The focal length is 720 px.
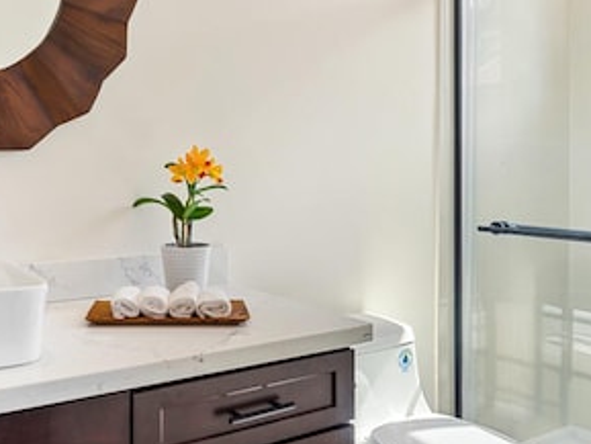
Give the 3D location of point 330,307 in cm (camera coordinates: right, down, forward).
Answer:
(10, 25, 226)

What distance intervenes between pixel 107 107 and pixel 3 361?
0.78m

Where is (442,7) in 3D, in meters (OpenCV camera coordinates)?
(0.50, -0.75, 2.52)

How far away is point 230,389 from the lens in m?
1.34

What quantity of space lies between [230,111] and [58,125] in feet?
1.65

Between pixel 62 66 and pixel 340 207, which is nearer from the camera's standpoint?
pixel 62 66

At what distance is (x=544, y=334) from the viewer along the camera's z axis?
106 inches

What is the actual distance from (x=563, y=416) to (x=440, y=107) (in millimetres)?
1115

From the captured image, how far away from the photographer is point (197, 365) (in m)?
1.28

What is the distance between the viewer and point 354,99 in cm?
228

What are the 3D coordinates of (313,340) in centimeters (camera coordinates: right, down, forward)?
(3, 23, 146)

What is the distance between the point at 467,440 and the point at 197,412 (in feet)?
2.92

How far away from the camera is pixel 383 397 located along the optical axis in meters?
2.16

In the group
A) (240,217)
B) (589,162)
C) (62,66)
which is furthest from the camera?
(589,162)

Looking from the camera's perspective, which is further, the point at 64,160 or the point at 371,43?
the point at 371,43

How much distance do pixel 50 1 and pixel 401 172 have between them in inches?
51.0

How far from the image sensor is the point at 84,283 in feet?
5.64

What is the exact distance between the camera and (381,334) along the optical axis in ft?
7.07

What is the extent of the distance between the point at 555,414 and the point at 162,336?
1732 mm

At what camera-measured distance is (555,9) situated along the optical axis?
263cm

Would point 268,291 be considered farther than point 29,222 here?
Yes

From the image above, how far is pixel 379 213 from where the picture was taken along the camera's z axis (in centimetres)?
239

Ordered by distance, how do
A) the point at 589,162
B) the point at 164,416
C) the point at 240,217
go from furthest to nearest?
the point at 589,162 → the point at 240,217 → the point at 164,416
